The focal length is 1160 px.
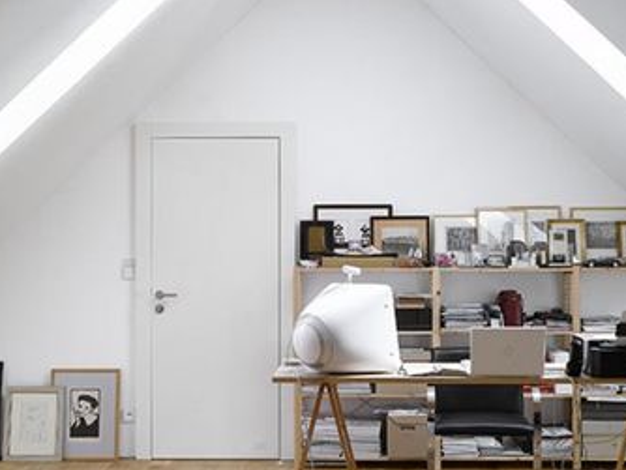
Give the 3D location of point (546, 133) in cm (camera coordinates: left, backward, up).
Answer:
(-143, -710, 62)

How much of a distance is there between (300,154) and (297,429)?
1666 mm

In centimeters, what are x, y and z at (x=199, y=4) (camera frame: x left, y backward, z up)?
(59, -608, 121)

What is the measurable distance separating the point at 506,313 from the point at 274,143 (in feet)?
5.73

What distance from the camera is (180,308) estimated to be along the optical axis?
714 centimetres

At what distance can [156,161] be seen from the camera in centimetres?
717

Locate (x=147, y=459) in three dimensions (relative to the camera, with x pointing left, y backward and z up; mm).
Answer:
(1003, -7118, -1360)

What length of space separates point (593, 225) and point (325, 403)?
195 centimetres

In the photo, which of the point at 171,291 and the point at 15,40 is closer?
the point at 15,40

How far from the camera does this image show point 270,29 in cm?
716

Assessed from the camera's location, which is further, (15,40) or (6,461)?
(6,461)

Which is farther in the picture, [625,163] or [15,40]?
[625,163]

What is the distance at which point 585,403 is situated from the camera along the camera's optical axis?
6.81 m

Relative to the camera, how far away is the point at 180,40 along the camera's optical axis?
647 centimetres

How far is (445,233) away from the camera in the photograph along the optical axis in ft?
23.3

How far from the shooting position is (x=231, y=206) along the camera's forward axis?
23.4ft

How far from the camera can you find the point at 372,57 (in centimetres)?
715

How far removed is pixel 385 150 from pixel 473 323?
1.19 metres

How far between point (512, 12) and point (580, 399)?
2.37 metres

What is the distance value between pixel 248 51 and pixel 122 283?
163 cm

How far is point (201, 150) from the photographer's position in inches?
282
